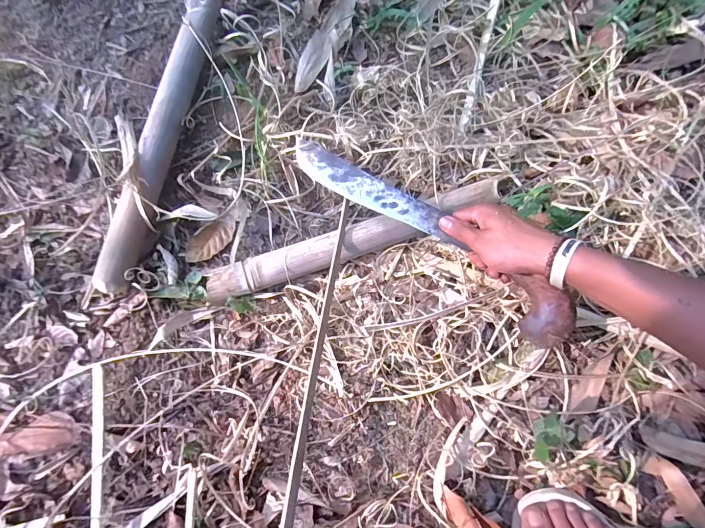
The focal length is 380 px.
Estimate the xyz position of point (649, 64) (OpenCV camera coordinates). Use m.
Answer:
(0.450, -0.302, 0.577)

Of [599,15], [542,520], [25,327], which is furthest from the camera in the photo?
[599,15]

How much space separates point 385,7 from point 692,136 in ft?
1.578

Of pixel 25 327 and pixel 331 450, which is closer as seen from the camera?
pixel 331 450

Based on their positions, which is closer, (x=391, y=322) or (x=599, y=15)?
(x=391, y=322)

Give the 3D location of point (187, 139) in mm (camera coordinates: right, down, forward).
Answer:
(-243, -184, 562)

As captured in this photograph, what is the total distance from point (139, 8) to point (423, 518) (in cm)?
86.8

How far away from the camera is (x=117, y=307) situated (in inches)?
19.26

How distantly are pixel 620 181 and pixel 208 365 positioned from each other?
60.4 cm

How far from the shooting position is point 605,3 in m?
0.625

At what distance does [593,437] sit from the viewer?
1.470 ft

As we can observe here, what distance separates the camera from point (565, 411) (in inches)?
17.86

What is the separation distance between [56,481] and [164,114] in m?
0.472

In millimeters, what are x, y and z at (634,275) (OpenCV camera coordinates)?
(242, 10, 328)

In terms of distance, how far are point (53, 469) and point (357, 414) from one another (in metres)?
0.360

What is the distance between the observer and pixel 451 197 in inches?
19.73

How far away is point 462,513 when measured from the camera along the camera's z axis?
1.287 ft

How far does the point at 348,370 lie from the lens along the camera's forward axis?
1.570ft

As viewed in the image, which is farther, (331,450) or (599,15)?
(599,15)

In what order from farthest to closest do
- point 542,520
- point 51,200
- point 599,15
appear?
point 599,15 → point 51,200 → point 542,520

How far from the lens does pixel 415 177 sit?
1.759 feet

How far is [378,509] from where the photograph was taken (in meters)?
0.410

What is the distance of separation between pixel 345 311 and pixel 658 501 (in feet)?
1.371
